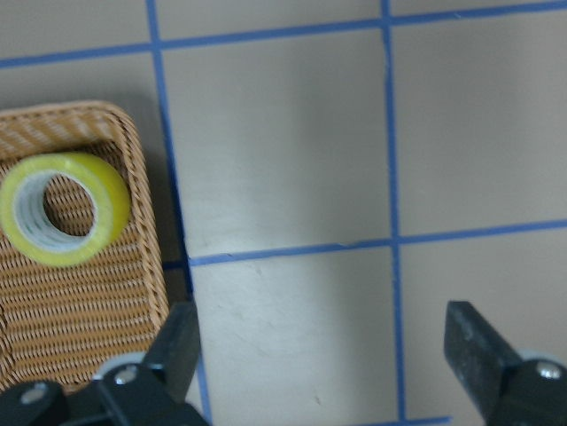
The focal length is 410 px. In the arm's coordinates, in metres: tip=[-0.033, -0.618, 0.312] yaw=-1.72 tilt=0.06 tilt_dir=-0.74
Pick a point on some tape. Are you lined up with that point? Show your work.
Tape: pixel (27, 225)
Where the gripper would land: (298, 203)
Gap right in the picture ≈ -0.269 m
Gap up in the picture ≈ -0.008 m
Picture right, in the arm's axes = (cos(yaw), sin(yaw)) = (cos(-1.72), sin(-1.72)) = (-0.149, -0.989)
Picture up, in the arm's axes = (-sin(yaw), cos(yaw)) = (0.989, -0.149)
Move = gap right * picture right + gap up * picture up = -0.269 * (-0.149, -0.989) + (-0.008) * (0.989, -0.149) = (0.032, 0.267) m
New position = tip + move = (-0.033, -0.618) + (0.032, 0.267) = (-0.001, -0.351) m
Distance to move = sqrt(0.032^2 + 0.267^2) = 0.269 m
Lined up (within 0.02 m)? 0.269 >= 0.02, so no
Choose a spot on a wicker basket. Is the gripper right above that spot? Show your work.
Wicker basket: pixel (67, 319)
Where the gripper would land: (298, 203)
Gap right in the picture ≈ -0.264 m
Gap up in the picture ≈ -0.125 m
Picture right, in the arm's axes = (cos(yaw), sin(yaw)) = (cos(-1.72), sin(-1.72)) = (-0.149, -0.989)
Picture up, in the arm's axes = (-sin(yaw), cos(yaw)) = (0.989, -0.149)
Move = gap right * picture right + gap up * picture up = -0.264 * (-0.149, -0.989) + (-0.125) * (0.989, -0.149) = (-0.084, 0.280) m
New position = tip + move = (-0.033, -0.618) + (-0.084, 0.280) = (-0.117, -0.338) m
Distance to move = sqrt((-0.084)^2 + 0.280^2) = 0.292 m
Lined up (within 0.02 m)? 0.292 >= 0.02, so no
